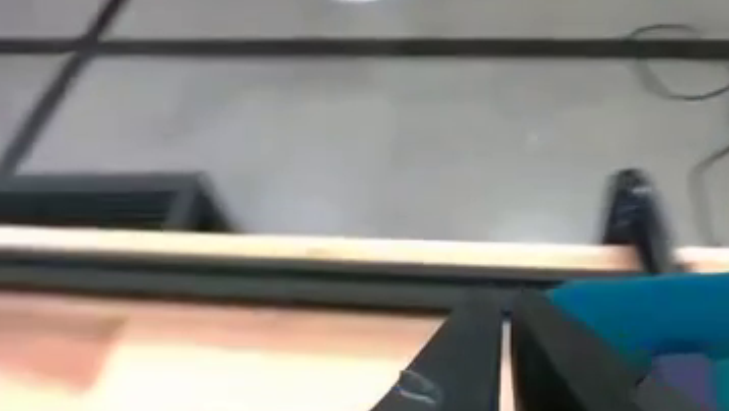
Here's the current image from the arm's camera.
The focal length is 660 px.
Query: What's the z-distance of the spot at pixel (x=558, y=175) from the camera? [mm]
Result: approx. 1356 mm
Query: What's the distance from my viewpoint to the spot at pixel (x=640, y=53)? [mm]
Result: approx. 1506 mm
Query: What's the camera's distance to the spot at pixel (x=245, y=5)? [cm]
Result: approx. 192.9 cm
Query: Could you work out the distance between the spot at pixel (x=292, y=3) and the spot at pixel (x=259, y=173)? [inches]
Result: approx. 23.9 in
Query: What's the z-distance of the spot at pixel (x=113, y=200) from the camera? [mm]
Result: approx. 830 mm
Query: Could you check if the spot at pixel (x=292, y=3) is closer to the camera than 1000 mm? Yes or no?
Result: no
